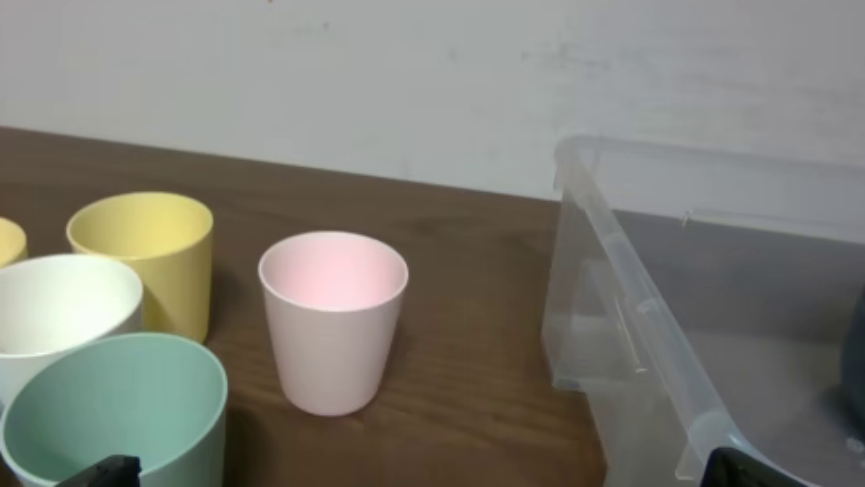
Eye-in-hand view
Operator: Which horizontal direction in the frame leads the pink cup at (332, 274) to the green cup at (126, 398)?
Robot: left
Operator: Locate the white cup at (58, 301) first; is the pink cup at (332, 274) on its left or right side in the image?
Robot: right
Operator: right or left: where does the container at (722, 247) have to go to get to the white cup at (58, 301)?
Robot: left
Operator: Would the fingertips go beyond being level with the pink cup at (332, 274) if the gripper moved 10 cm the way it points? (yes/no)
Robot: No.
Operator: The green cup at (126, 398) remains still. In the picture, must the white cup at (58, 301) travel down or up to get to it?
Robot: down
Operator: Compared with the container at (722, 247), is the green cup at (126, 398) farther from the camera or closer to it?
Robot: closer
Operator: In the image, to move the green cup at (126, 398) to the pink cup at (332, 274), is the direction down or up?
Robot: up
